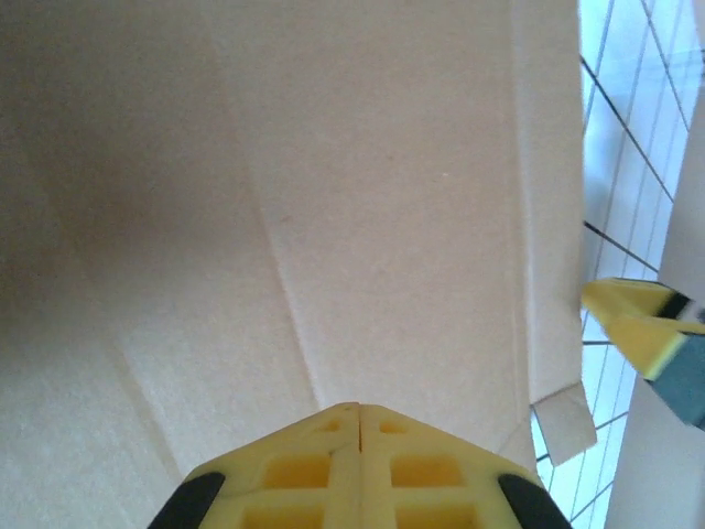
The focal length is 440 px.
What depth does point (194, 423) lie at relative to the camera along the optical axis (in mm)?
131

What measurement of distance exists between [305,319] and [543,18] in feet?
0.737

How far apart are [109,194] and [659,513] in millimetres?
809

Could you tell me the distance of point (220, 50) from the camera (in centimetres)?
11.9

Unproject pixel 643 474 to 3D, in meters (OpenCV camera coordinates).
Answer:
(0.431, 0.304, 0.633)

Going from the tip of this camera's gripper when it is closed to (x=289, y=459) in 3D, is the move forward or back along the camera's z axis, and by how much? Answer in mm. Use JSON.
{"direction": "back", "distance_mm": 22}

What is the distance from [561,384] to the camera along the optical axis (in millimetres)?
356

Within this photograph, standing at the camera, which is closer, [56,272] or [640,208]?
[56,272]

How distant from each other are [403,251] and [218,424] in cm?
10.1

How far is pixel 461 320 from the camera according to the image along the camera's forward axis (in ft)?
0.769

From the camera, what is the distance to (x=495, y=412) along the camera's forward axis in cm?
28.4

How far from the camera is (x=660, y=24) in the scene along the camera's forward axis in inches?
16.34

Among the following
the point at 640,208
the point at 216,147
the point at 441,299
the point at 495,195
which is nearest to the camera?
the point at 216,147

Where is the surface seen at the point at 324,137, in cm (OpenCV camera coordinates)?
(-0.9, -4.5, 15.0)

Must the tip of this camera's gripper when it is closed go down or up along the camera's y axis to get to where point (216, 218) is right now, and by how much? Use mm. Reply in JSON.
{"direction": "up", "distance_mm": 48}

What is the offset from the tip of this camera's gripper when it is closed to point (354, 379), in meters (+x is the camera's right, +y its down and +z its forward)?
(0.000, 0.012, 0.086)

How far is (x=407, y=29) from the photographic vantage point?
17.0cm

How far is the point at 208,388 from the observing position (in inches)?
5.24

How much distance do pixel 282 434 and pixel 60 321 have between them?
0.065 meters

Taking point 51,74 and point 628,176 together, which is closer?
point 51,74

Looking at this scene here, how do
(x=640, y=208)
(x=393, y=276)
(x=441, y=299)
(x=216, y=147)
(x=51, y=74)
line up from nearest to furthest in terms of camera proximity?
1. (x=51, y=74)
2. (x=216, y=147)
3. (x=393, y=276)
4. (x=441, y=299)
5. (x=640, y=208)

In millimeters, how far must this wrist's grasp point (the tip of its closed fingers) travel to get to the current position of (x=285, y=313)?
64

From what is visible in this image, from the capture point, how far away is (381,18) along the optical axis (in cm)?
16.0

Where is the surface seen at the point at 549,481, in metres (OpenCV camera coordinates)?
(0.181, 0.195, 0.394)

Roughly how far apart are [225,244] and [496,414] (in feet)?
0.756

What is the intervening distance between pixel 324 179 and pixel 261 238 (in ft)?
0.106

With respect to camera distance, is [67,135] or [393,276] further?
[393,276]
